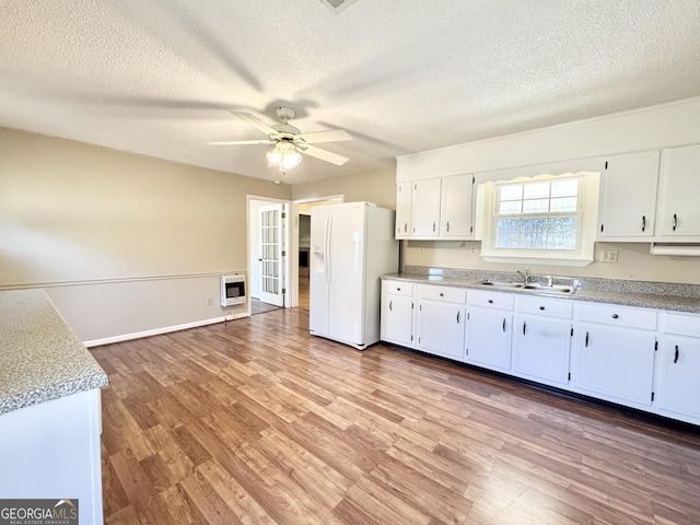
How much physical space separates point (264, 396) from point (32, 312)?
1.59 meters

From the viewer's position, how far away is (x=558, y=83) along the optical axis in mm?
2027

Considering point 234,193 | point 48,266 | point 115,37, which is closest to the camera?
point 115,37

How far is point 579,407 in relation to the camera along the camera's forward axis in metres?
2.40

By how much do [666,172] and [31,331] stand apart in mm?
4106

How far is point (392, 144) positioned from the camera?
3285mm

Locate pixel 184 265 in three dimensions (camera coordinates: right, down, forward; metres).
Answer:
(-2.40, 0.04, 4.23)

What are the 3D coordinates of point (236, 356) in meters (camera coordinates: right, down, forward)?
(-1.29, 1.06, 3.32)

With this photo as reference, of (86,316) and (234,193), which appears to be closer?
(86,316)

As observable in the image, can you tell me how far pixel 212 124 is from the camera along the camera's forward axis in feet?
9.05

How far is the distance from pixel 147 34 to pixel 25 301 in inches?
70.1

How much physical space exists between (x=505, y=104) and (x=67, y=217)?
15.0 ft

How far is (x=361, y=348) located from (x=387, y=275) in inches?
38.6

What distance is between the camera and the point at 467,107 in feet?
7.86

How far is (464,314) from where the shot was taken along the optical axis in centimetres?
302

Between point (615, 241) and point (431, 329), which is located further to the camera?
point (431, 329)

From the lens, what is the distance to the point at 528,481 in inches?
64.5

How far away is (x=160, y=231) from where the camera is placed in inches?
157

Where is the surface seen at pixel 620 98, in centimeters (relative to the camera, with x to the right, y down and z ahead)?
(205, -124, 221)

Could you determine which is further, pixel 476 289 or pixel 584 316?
pixel 476 289

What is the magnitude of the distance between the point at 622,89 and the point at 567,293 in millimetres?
1584

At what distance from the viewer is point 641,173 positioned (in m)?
2.40

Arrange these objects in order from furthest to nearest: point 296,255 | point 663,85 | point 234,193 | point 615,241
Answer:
1. point 296,255
2. point 234,193
3. point 615,241
4. point 663,85
